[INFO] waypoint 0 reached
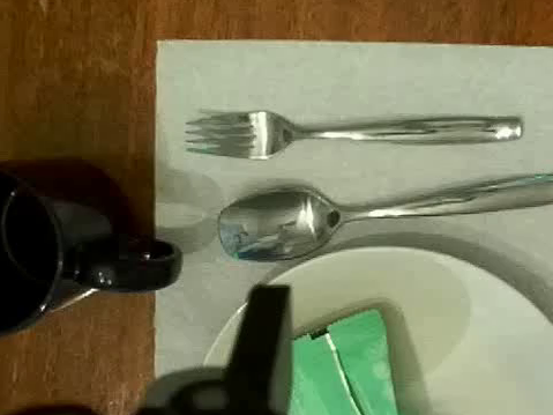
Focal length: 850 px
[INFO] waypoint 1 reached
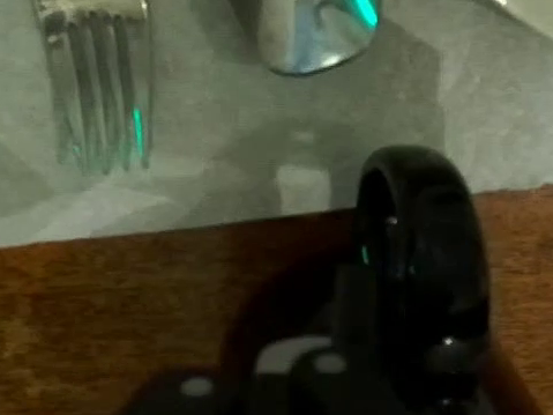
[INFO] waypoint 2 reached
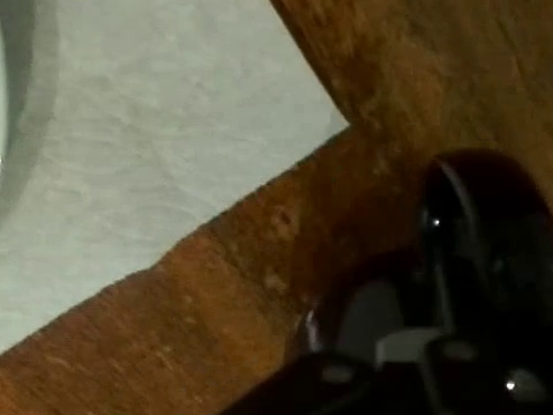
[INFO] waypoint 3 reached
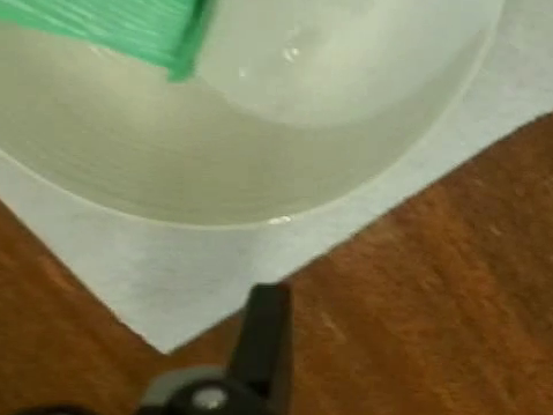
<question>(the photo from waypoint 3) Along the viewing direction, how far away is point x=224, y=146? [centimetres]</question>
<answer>Roughly 34.4 cm</answer>
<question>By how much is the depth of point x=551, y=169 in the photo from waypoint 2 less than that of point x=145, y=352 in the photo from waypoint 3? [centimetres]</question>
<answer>14.5 cm</answer>
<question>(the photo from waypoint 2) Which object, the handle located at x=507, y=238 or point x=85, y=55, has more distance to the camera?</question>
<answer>Point x=85, y=55</answer>
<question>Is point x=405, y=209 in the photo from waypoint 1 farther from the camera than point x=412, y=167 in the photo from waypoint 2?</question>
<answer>No</answer>
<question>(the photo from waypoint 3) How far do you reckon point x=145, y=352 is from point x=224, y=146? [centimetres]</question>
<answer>Roughly 12.1 cm</answer>
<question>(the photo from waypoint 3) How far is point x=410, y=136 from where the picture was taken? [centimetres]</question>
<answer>Roughly 32.5 cm</answer>
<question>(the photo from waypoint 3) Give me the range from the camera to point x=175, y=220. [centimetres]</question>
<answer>Roughly 34.2 cm</answer>
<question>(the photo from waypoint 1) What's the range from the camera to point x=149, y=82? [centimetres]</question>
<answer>Roughly 21.1 cm</answer>
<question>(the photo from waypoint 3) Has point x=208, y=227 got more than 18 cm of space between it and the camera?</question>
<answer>Yes</answer>
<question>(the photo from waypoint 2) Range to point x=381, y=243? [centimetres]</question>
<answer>Roughly 26.5 cm</answer>
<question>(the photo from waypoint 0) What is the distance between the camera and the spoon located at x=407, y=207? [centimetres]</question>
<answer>Roughly 45.5 cm</answer>
